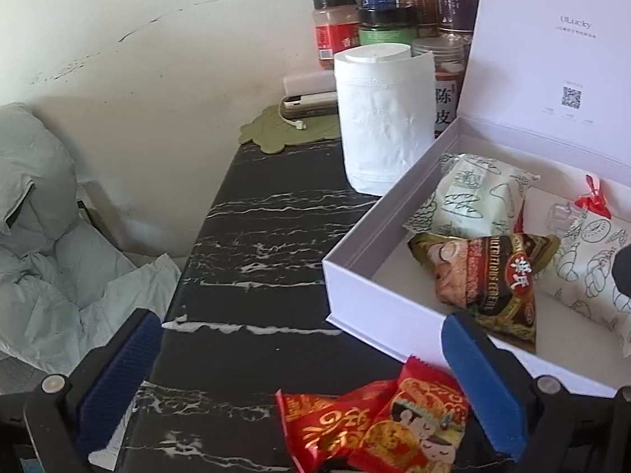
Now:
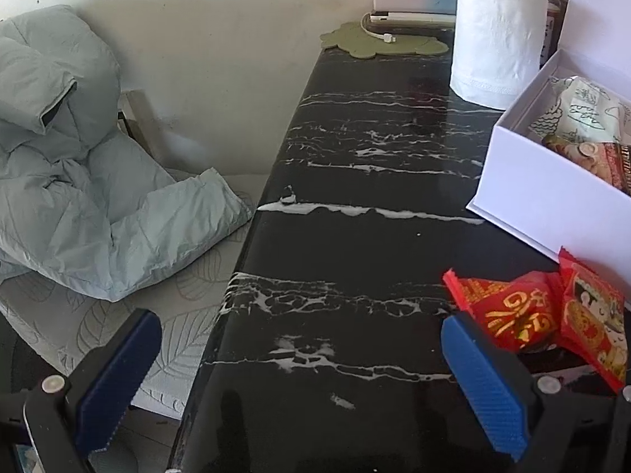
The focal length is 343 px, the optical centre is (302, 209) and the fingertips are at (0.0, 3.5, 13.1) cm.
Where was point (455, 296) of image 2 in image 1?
[281, 412]
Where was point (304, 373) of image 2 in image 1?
[181, 459]
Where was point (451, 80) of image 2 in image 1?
[346, 172]
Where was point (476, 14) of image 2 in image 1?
[353, 111]
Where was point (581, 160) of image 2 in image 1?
[439, 266]
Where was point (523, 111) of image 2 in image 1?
[385, 217]
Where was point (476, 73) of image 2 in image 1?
[363, 167]
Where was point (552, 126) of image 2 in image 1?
[426, 221]
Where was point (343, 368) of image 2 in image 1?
[207, 457]
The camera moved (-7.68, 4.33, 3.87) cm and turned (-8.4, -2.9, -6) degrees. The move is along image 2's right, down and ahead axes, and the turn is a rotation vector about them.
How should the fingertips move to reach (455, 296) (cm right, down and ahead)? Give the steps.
In image 1: (281, 412)
Lens distortion: too large to triangulate
Estimated depth ≈ 13.1 cm
Right of the camera ≈ 6.4 cm
Down from the camera ≈ 3.7 cm
Offset = (right, down, depth) - fingertips = (6.4, 3.7, 13.1) - (0.0, 3.5, 13.1) = (6.4, 0.2, 0.0) cm
If I closed now, would that point be between the fingertips? no
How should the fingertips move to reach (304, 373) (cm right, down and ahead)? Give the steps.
In image 1: (181, 459)
Lens distortion: too large to triangulate
Estimated depth ≈ 13.6 cm
Right of the camera ≈ 0.1 cm
Down from the camera ≈ 7.1 cm
Offset = (right, down, depth) - fingertips = (0.1, 7.1, 13.6) - (0.0, 3.5, 13.1) = (0.1, 3.6, 0.5) cm
If I closed now, would that point be between the fingertips? no
